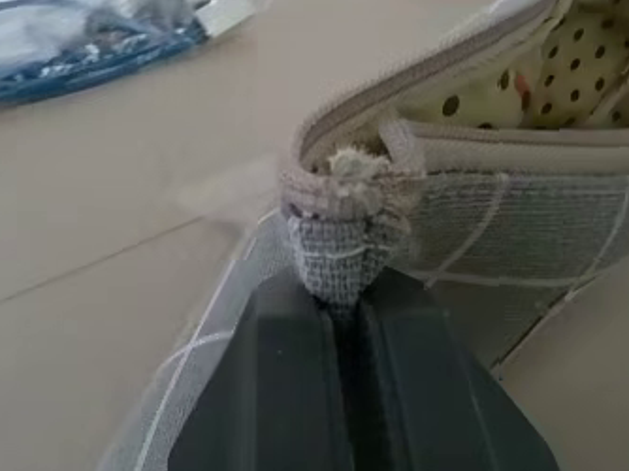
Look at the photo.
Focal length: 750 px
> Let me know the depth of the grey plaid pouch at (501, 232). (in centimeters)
Looks like 11.3 cm.
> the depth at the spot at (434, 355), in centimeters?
It's roughly 7.3 cm from the lens.
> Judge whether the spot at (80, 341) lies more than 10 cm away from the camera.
yes
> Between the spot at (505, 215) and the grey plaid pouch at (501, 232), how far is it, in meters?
It comes to 0.004 m.
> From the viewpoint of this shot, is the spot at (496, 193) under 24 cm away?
yes
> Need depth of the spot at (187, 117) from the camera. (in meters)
Close to 0.392 m.
